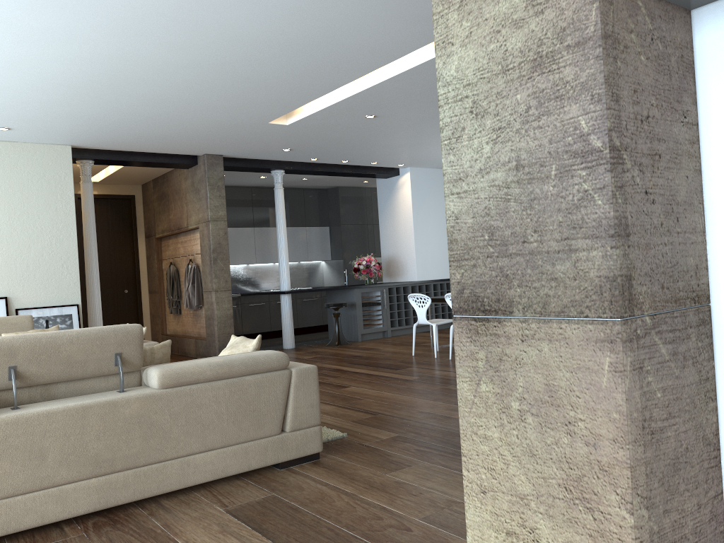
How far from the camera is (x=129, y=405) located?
10.5ft

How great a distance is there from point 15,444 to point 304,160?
24.9 ft

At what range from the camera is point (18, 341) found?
3.07 m

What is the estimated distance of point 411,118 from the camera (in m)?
7.69

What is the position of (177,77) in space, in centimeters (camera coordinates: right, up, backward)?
(-165, 174, -561)

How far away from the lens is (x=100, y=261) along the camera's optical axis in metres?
10.9

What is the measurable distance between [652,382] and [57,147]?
26.3ft

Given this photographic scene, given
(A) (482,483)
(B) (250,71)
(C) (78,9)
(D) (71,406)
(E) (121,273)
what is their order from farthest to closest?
(E) (121,273) → (B) (250,71) → (C) (78,9) → (D) (71,406) → (A) (482,483)

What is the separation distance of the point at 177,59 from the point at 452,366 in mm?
4341

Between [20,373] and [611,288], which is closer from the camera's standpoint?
[611,288]

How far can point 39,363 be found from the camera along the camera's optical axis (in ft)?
10.3

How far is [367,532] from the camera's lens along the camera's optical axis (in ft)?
9.02

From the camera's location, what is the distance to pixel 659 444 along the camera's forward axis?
1403 millimetres

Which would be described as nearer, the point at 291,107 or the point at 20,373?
the point at 20,373

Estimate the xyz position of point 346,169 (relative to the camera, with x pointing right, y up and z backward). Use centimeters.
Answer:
(-26, 176, -1082)

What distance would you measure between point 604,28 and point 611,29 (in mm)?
27

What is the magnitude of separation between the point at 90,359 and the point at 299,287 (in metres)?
9.66

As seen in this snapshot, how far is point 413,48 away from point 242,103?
213cm

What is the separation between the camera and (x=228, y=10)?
4.30m

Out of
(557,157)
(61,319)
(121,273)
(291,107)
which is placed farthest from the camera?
(121,273)

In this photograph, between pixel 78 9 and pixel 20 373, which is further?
pixel 78 9

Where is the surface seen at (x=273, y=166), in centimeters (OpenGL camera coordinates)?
(-141, 167, -996)

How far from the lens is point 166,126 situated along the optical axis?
24.0ft
